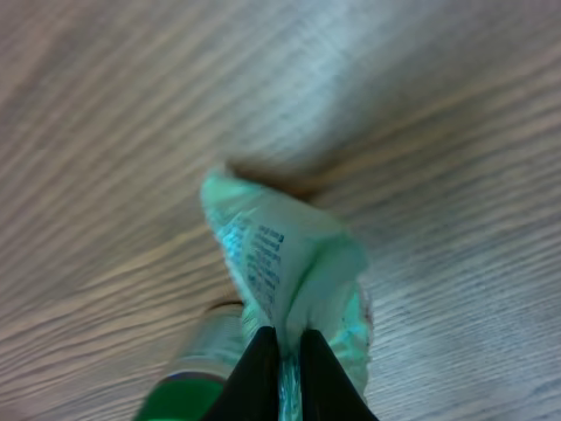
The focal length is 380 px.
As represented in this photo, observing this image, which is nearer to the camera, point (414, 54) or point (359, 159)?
point (414, 54)

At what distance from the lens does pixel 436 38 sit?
0.16 metres

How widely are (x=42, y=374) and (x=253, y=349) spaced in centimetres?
27.9

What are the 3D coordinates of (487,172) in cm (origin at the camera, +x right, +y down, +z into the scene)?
(9.6, -1.8, 17.0)

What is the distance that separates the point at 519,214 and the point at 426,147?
55mm

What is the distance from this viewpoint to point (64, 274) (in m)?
0.25

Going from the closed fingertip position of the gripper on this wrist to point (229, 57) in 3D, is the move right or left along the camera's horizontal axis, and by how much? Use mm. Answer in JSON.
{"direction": "left", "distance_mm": 27}

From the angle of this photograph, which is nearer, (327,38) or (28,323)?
(327,38)

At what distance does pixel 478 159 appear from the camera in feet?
0.56

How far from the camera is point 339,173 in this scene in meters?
0.19

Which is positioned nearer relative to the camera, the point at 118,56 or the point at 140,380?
the point at 118,56

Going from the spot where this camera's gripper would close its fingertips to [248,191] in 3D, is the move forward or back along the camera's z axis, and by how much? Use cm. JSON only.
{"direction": "forward", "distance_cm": 9.4}

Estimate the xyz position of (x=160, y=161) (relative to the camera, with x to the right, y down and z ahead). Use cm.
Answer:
(-6.4, -2.6, 20.5)

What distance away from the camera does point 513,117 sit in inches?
6.33

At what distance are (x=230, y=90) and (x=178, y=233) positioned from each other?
0.280ft

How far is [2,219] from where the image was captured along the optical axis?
0.792 feet

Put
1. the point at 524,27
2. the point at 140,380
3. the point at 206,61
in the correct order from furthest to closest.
the point at 140,380
the point at 206,61
the point at 524,27

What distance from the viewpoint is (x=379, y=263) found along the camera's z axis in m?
0.20

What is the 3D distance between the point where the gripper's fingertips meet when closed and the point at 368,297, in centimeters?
12.0

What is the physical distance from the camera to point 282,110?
7.15 inches

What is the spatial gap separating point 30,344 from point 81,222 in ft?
0.38

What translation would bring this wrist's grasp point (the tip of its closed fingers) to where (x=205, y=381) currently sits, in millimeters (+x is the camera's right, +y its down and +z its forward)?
(-36, 39, 69)

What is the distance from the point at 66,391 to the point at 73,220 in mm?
142

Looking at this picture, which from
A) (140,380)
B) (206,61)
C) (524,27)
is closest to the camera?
(524,27)

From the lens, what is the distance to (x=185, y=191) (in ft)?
0.68

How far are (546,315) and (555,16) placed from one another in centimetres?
13.9

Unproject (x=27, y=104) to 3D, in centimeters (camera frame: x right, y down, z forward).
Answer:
(-13.8, -5.8, 21.1)
